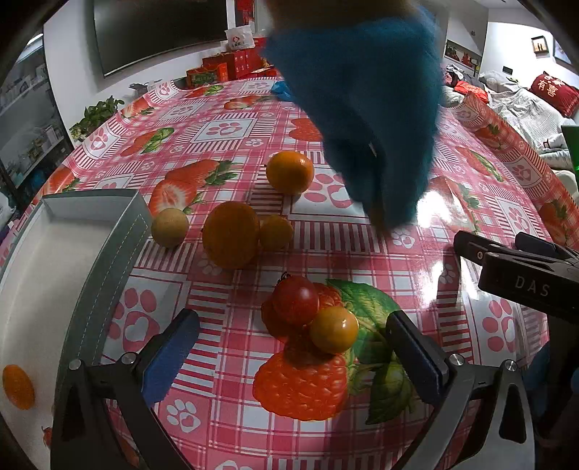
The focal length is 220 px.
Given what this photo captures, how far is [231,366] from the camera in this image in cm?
9.8

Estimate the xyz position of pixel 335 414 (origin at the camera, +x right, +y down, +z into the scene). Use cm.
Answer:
(2.1, 8.0, 8.4)

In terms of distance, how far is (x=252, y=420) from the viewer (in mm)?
82

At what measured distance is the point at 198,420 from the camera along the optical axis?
0.08 meters

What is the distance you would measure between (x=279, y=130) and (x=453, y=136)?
1.026 feet

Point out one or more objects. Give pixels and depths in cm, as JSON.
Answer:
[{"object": "yellow cherry tomato", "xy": [334, 329], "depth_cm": 9.2}, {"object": "pink strawberry-print tablecloth", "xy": [253, 130], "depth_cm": 24.4}, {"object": "white floor", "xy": [106, 230], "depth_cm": 14.8}, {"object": "smaller orange fruit", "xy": [276, 232], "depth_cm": 13.1}, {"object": "tan round fruit", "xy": [169, 227], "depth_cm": 12.8}, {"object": "red cherry tomato", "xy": [295, 300], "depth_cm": 10.3}]

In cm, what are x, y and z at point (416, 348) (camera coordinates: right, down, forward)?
(5.2, 4.2, 7.5)

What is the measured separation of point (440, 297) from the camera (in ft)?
0.39

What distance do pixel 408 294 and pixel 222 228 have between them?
0.11m

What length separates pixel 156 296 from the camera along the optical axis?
120 mm

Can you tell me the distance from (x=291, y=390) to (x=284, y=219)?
96 millimetres

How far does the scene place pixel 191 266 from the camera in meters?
0.13

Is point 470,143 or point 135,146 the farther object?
point 470,143

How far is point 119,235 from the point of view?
0.11 m

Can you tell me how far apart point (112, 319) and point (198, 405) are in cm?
8.2

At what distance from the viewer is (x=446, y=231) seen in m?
0.15

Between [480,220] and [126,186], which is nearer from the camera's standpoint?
[480,220]

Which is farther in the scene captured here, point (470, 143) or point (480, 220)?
point (470, 143)
